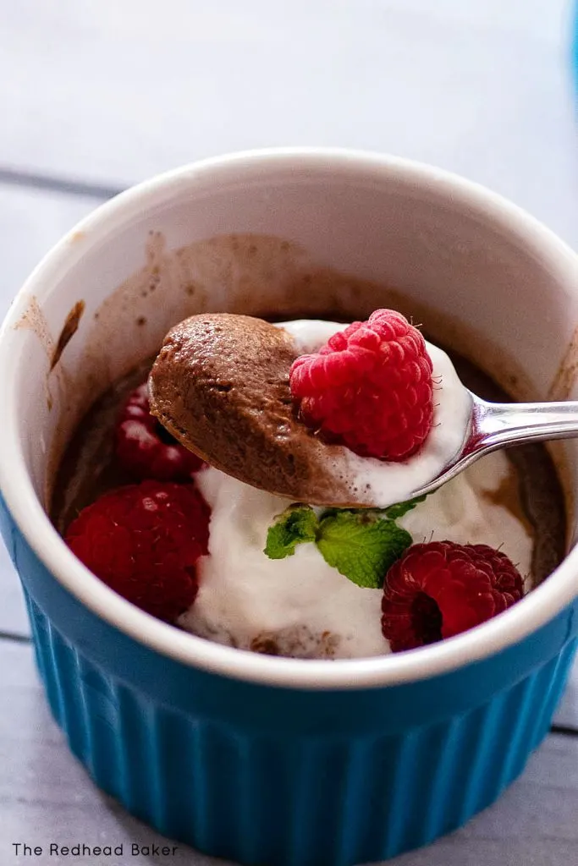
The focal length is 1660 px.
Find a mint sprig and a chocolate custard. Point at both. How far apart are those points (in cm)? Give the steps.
Mint sprig: pixel (344, 538), depth ≈ 23.5 cm
Chocolate custard: pixel (514, 492), depth ≈ 25.7 cm
Difference in the image plane ≈ 2.8 cm
Depth difference = 25.7 - 23.5 = 2.2 cm
Total distance = sqrt(difference in the image plane^2 + depth difference^2) = sqrt(2.8^2 + 2.2^2) = 3.6 cm
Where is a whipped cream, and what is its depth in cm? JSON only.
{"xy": [305, 578], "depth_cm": 23.9}
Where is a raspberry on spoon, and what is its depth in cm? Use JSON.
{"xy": [369, 387], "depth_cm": 22.3}
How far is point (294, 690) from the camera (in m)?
0.202
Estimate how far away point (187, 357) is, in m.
0.233
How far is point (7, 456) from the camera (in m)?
0.220
